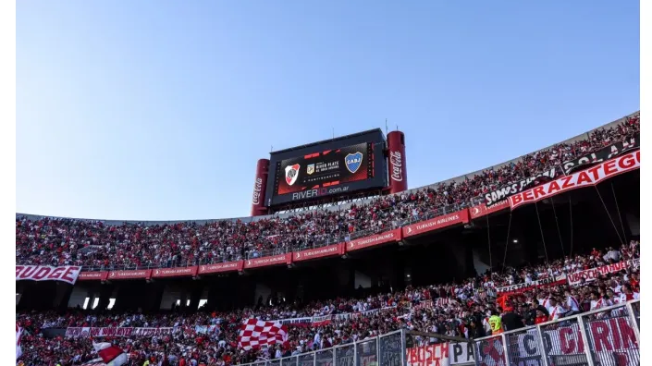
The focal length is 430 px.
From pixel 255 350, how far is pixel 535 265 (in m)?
14.9

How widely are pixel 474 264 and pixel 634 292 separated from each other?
15.1 meters

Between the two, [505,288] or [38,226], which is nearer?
[505,288]

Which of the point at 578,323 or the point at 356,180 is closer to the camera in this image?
the point at 578,323

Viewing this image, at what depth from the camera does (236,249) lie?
120ft

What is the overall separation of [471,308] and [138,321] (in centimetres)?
2875

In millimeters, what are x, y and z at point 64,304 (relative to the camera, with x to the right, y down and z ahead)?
(-24127, 11213, 39927)

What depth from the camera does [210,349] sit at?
24433mm

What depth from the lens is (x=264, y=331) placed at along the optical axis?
19.4 m

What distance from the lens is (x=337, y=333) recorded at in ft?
69.1

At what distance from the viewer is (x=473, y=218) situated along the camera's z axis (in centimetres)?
2298

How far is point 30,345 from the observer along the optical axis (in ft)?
102

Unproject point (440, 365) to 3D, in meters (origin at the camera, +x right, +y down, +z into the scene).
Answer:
(2.46, 3.92, 9.25)

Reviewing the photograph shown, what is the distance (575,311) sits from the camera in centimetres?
1042

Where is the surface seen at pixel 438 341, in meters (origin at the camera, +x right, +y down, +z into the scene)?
(2.62, 3.68, 9.99)

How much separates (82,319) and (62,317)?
6.03ft

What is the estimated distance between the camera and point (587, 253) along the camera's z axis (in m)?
21.1

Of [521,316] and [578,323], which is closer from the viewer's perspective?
[578,323]

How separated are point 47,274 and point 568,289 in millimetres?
38086

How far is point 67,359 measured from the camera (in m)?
27.6

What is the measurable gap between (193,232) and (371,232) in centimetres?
2245

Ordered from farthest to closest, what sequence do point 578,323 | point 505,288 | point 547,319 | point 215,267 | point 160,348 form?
point 215,267
point 160,348
point 505,288
point 547,319
point 578,323

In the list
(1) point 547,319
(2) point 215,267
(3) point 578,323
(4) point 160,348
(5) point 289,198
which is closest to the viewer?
(3) point 578,323
